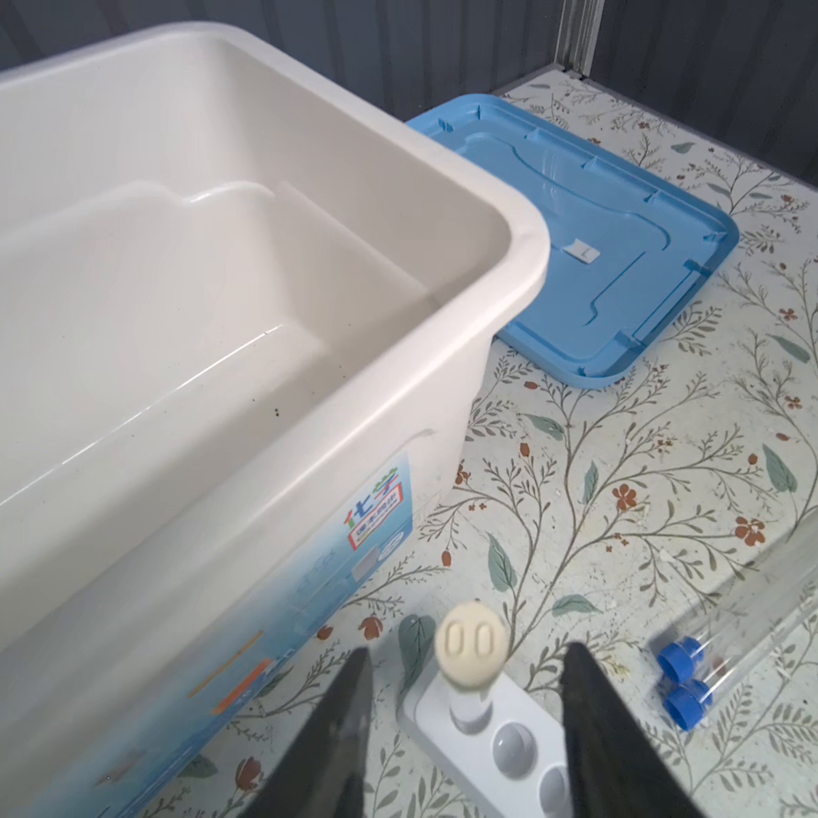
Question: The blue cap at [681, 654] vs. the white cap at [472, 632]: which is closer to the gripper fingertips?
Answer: The white cap

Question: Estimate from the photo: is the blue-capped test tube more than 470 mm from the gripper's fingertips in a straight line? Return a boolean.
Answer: False

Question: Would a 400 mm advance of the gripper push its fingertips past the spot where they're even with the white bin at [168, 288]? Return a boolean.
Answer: True

